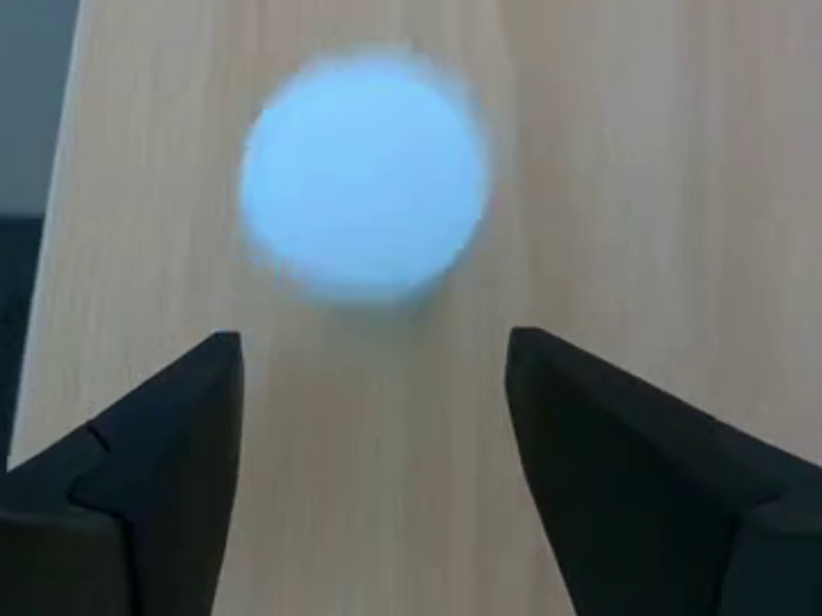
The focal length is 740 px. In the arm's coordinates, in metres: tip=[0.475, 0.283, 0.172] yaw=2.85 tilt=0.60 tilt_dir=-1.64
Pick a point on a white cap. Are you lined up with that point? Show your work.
White cap: at (364, 208)
Going straight down, the gripper lands at: (382, 371)
Error right in the picture: about 0.003 m
Error up in the picture: about 0.012 m
Picture right, in the arm's axes = (cos(yaw), sin(yaw)) = (cos(2.85), sin(2.85)) = (-0.958, 0.287)
Picture up, in the arm's axes = (-sin(yaw), cos(yaw)) = (-0.287, -0.958)
Move = error right * picture right + error up * picture up = 0.003 * (-0.958, 0.287) + 0.012 * (-0.287, -0.958) = (-0.006, -0.011) m
Target = tip + move = (0.475, 0.283) + (-0.006, -0.011) = (0.469, 0.272) m
Length of the move = sqrt((-0.006)^2 + (-0.011)^2) = 0.013 m
Lined up (within 0.02 m)? 0.013 < 0.02, so yes
